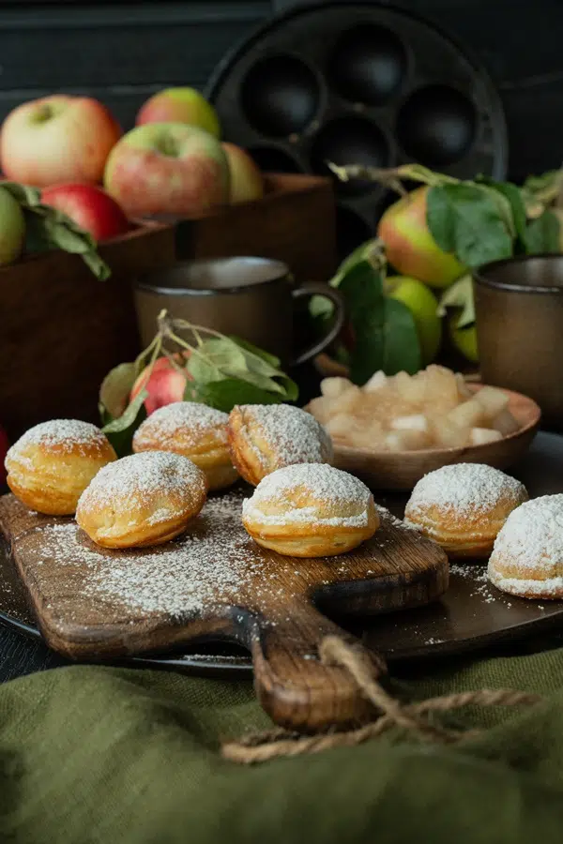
the pastry with golden crust at (311, 511) major axis length: 53 millimeters.
width across the red apple at (167, 171): 73 millimeters.
length (the second ceramic mug at (234, 302)): 108 millimeters.
depth of the red apple at (167, 171): 997 millimeters.
